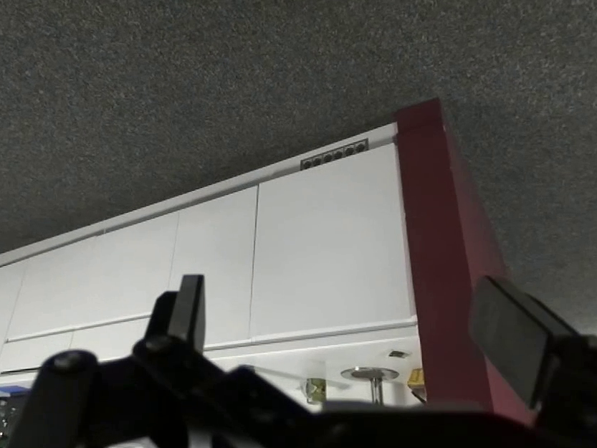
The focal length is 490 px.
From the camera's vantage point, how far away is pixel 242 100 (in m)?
1.902

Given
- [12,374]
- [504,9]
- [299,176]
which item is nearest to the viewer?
[504,9]

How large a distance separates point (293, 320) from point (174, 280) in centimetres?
65.3

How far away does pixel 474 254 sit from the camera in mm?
1687

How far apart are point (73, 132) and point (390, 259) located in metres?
1.429

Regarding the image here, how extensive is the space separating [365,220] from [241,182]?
717 millimetres

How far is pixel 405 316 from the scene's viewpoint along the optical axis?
1.575m

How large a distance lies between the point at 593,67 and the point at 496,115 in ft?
1.075

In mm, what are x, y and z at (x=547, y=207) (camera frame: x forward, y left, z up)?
(2560, -1203, 79)

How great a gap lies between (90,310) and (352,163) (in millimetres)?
1444

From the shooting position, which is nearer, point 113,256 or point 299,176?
point 299,176

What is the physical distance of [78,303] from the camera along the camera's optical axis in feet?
7.826

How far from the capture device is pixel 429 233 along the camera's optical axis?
1.655 meters

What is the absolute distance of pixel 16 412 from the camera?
256.4 cm

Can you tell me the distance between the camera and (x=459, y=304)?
1499 mm

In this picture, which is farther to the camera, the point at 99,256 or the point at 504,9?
the point at 99,256

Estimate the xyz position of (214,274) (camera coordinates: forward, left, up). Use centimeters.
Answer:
(202.6, 35.3, -21.3)

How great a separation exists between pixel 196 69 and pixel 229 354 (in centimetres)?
105.8

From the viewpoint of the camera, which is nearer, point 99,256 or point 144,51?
point 144,51

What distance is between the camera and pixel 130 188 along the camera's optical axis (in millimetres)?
2423

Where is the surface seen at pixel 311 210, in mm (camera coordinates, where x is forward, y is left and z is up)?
(1949, -46, 53)

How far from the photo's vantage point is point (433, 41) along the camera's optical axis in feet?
5.525

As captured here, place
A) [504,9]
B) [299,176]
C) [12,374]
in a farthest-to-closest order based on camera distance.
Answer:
[12,374]
[299,176]
[504,9]
